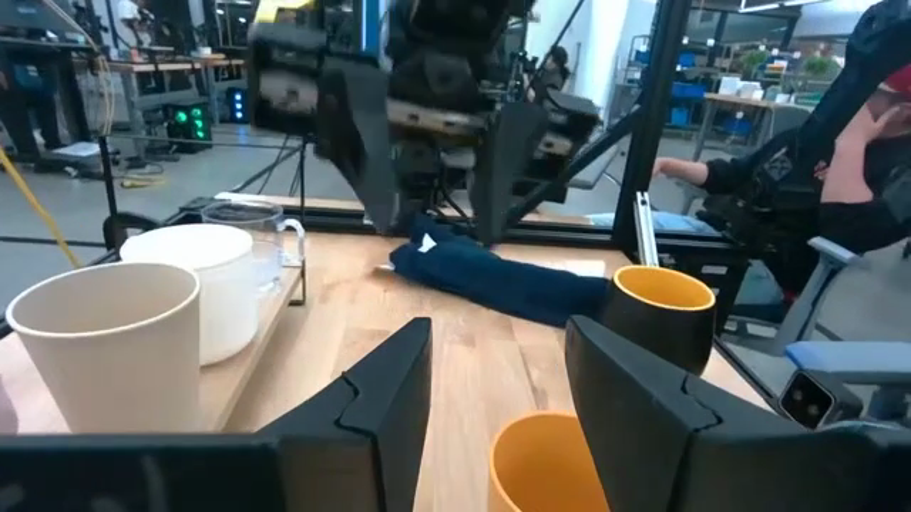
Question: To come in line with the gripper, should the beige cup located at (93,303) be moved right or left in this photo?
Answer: right

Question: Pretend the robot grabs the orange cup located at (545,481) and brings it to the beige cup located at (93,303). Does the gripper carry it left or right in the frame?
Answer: left

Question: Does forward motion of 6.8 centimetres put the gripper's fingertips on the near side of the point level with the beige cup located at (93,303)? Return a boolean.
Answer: true

